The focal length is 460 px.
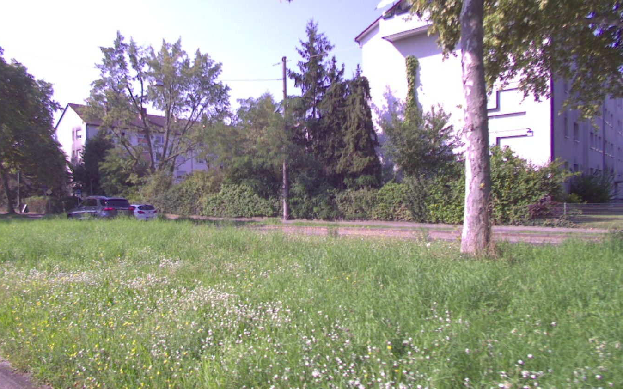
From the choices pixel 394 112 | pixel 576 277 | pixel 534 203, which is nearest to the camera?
pixel 576 277

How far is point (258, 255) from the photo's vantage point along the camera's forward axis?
8.57m

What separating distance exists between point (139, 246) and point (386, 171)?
71.5 feet

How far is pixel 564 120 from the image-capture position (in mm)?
30490

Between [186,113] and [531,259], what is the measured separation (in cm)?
4679

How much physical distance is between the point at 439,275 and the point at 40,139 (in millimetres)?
67222

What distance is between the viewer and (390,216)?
27.7 m

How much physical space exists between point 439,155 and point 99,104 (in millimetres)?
35410

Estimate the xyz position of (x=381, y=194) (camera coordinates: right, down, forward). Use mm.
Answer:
(4217, 24, 28371)

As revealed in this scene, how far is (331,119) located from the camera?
3024 cm

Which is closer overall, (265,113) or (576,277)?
(576,277)

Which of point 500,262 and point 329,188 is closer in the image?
point 500,262

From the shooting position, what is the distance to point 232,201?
35.7 meters

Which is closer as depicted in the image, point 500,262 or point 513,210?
point 500,262

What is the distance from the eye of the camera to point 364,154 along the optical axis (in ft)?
93.6

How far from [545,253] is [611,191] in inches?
1065

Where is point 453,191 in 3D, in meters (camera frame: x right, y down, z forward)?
(7.60, -0.18, 25.63)

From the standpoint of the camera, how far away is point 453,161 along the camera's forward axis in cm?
2610

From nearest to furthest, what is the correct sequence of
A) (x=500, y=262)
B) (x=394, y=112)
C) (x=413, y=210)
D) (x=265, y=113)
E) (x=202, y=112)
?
(x=500, y=262), (x=413, y=210), (x=394, y=112), (x=265, y=113), (x=202, y=112)

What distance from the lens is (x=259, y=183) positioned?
34.1 m

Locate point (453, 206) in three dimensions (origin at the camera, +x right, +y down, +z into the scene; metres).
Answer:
(7.49, 0.61, 25.23)

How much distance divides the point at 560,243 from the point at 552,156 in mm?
22155

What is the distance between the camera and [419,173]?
26.9 metres
